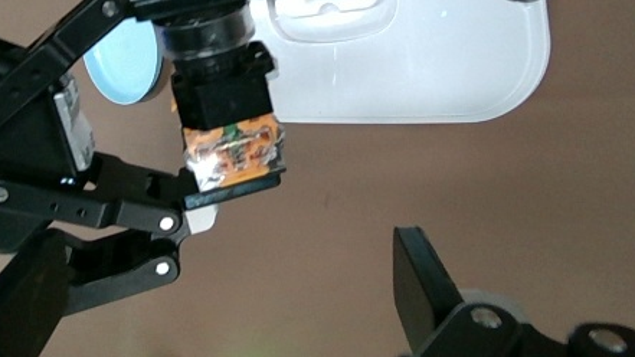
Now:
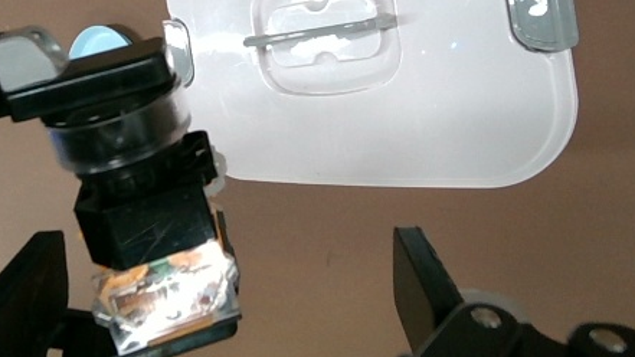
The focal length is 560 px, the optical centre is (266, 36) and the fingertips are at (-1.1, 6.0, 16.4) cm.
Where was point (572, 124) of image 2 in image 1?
[544, 65]
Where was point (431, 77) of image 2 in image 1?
[422, 24]
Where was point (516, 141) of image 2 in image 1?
[494, 80]
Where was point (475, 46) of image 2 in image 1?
out of view
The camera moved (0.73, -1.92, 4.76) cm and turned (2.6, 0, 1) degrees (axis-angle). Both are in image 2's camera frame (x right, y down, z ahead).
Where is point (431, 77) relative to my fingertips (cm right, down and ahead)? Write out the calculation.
In image 1: (422, 24)
Lens distortion: small
With the camera's turn undone = (422, 24) rotated by (-2.6, 0, -1) degrees = (422, 47)
Parallax in y = 47 − 77 = -30 px
Pixels from centre = 47 − 36 = 11 px
Depth = (focal length × move down − pixels from centre × move ahead) / parallax = (560 × (-1.92) − 11 × 4.76) / (-30) = (-1075.2 − 52.36) / (-30) = -1127.56 / (-30) = 37.6 cm
Right of the camera = (x − centre x) × depth / focal length = (431 − 266) × 37.6 / 560 = 11.1 cm
Down from the camera = (y − centre y) × depth / focal length = (77 − 36) × 37.6 / 560 = 2.8 cm
Offset = (right, down, depth) − fingertips = (11.1, 2.8, 37.6) − (-1.1, 6.0, 16.4) = (12.2, -3.2, 21.2) cm
Between the fingers? no
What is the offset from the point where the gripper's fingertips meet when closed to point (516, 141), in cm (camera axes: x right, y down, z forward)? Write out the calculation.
In image 1: (494, 80)
Lens distortion: small
With the camera's turn undone = (494, 80) rotated by (-2.6, 0, -1) degrees = (496, 102)
Parallax in y = 102 − 141 = -39 px
Pixels from centre = 102 − 36 = 66 px
Depth = (focal length × move down − pixels from centre × move ahead) / parallax = (560 × (-1.92) − 66 × 4.76) / (-39) = (-1075.2 − 314.16) / (-39) = -1389.36 / (-39) = 35.6 cm
Right of the camera = (x − centre x) × depth / focal length = (516 − 266) × 35.6 / 560 = 15.9 cm
Down from the camera = (y − centre y) × depth / focal length = (141 − 36) × 35.6 / 560 = 6.7 cm
Offset = (right, down, depth) − fingertips = (15.9, 6.7, 35.6) − (-1.1, 6.0, 16.4) = (17.0, 0.7, 19.2) cm
Between the fingers? no
